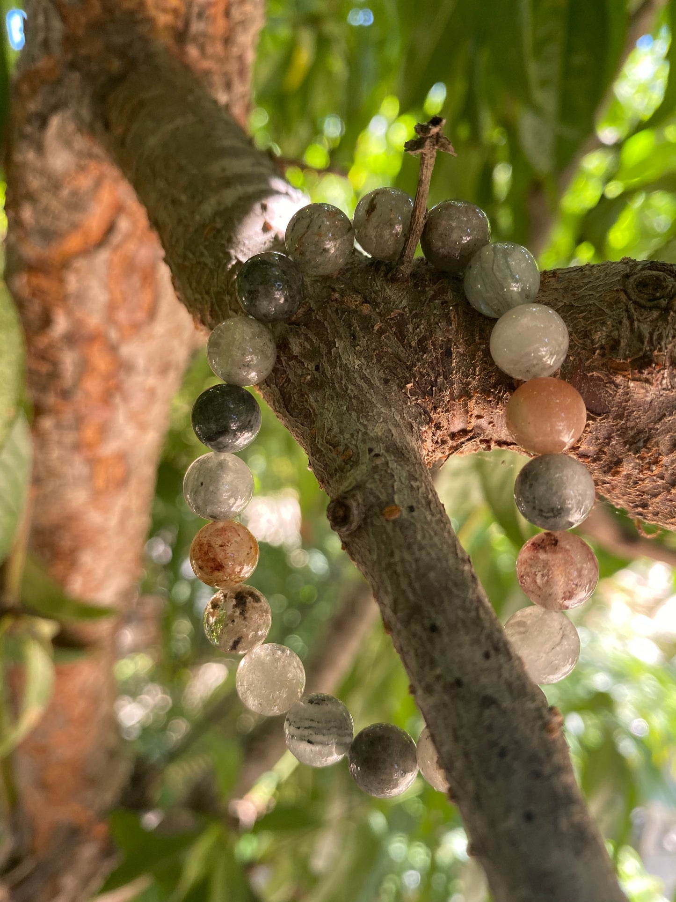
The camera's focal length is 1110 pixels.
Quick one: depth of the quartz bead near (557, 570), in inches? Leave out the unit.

4.8

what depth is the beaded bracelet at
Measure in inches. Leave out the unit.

4.6

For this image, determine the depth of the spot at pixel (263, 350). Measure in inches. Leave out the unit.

4.7

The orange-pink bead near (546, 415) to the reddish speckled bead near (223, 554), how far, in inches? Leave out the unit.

1.6

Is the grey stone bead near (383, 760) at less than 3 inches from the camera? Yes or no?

No

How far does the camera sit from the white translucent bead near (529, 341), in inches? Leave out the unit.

4.5

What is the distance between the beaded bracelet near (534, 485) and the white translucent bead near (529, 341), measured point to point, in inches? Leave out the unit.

0.6

